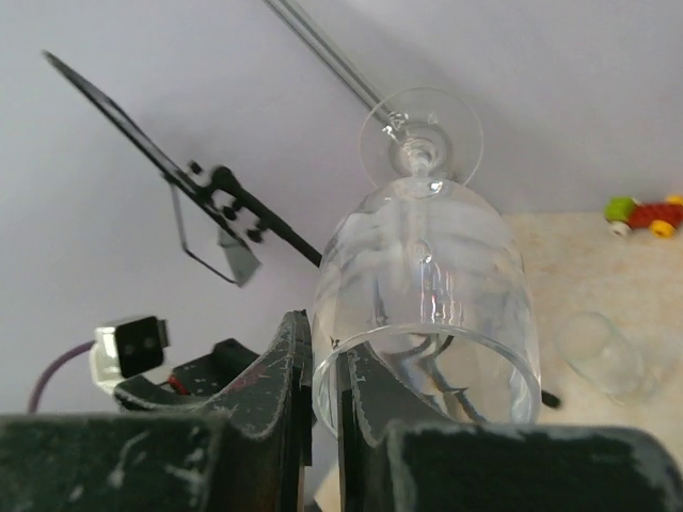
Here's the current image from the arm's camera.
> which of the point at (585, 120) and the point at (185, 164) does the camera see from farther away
The point at (185, 164).
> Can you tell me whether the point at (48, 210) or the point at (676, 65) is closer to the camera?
The point at (676, 65).
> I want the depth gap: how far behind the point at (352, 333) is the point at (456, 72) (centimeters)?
61.7 centimetres.
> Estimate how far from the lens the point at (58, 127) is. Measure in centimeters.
71.8 centimetres.
